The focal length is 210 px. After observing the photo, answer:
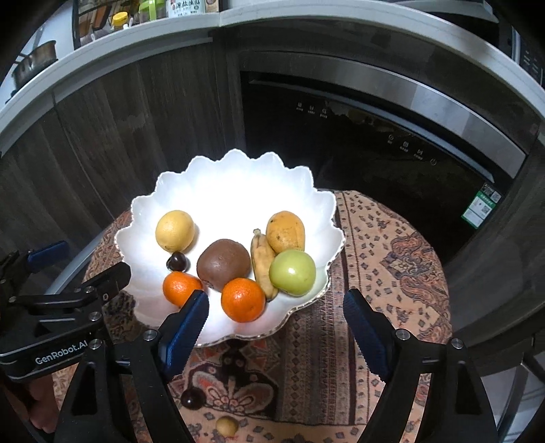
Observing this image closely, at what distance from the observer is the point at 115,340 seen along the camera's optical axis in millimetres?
194

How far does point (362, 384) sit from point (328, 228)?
19.0cm

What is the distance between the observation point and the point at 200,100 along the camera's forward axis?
40.6cm

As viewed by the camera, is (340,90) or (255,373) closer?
(255,373)

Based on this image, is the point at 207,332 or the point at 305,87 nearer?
the point at 207,332

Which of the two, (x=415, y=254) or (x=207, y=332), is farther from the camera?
(x=415, y=254)

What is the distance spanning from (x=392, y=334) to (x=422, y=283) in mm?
243

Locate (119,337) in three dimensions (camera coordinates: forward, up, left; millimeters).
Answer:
(199, -139, 210)

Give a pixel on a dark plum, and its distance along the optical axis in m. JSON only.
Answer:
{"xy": [193, 398], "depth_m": 0.158}

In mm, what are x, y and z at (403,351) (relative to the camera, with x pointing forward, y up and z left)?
(60, -44, -48)

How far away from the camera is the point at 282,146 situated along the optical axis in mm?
474

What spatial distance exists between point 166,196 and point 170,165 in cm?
21.1

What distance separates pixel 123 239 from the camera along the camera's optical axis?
0.224 m

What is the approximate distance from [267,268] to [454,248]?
1.247 feet

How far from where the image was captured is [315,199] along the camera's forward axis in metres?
0.272

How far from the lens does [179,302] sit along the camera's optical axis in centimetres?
20.2

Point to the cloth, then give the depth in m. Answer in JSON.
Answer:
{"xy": [374, 258], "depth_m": 0.276}

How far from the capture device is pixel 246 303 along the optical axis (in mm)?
191

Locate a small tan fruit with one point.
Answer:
(227, 426)

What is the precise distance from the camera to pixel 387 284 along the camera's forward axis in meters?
0.252

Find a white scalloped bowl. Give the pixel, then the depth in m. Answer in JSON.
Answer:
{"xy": [232, 173], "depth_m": 0.323}
